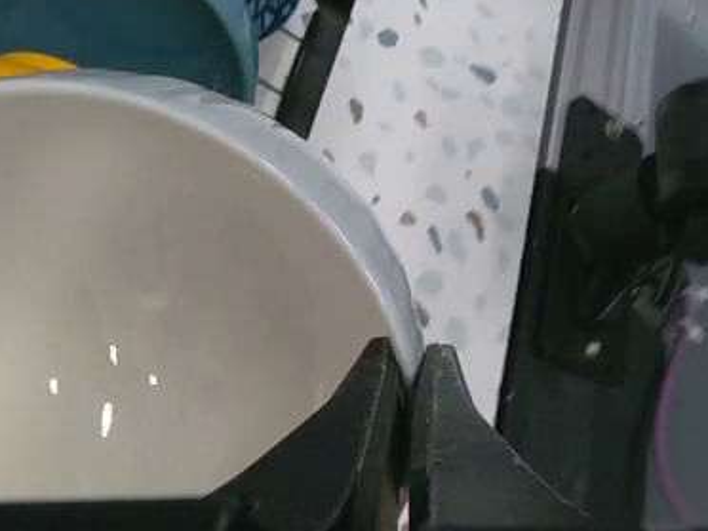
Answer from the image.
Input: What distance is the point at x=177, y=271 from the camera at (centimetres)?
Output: 16.5 centimetres.
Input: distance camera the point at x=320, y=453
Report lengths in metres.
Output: 0.091 metres.
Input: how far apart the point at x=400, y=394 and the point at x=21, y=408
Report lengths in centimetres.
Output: 9.0 centimetres.
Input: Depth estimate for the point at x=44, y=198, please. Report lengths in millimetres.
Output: 150 millimetres.
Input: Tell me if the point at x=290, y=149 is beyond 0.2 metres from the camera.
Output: No.
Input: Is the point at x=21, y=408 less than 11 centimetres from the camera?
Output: No.
